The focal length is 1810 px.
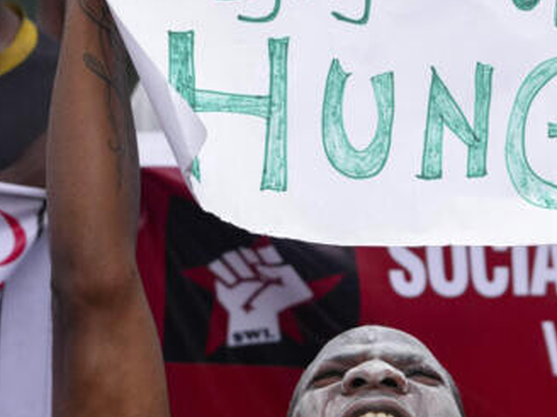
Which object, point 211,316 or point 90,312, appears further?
point 211,316

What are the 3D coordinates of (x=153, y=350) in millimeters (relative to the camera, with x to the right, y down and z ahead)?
(-198, 226, 2924)

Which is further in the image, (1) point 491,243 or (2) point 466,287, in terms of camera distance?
(2) point 466,287

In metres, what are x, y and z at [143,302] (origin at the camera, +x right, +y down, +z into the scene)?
(-0.21, 0.15, 2.92)

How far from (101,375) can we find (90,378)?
0.7 inches

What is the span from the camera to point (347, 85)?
286cm

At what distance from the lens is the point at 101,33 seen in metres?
2.88

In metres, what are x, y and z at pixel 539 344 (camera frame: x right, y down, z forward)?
(0.54, 0.28, 3.71)

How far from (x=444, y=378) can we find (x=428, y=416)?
125mm

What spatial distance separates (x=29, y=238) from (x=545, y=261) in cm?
105

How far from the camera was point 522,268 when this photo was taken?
3719 millimetres

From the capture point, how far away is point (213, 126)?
9.30 feet

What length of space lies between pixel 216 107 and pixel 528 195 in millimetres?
511

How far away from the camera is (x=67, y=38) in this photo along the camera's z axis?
9.41ft

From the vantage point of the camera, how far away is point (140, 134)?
377 centimetres

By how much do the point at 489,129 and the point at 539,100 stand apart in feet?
0.30

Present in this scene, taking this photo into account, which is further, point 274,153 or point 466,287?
point 466,287

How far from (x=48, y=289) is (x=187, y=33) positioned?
92cm

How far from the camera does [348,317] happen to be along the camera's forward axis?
3663mm

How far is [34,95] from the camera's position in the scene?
3.66 metres

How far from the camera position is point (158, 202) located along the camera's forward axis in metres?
3.66
